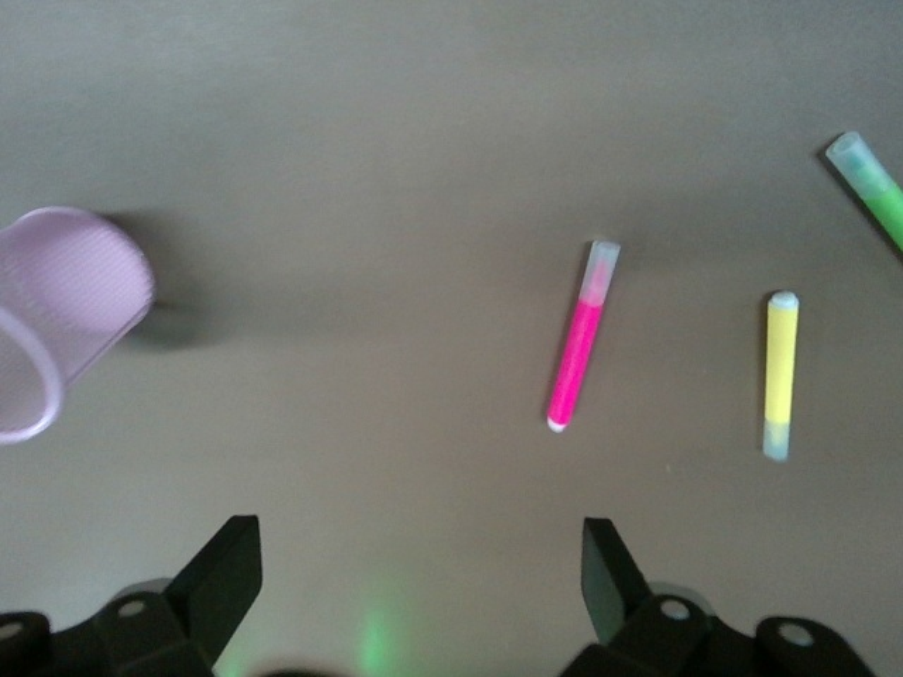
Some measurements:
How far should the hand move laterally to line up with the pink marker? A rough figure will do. right by 9 centimetres
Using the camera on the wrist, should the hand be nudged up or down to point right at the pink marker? up
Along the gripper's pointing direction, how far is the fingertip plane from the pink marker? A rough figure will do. 18 centimetres
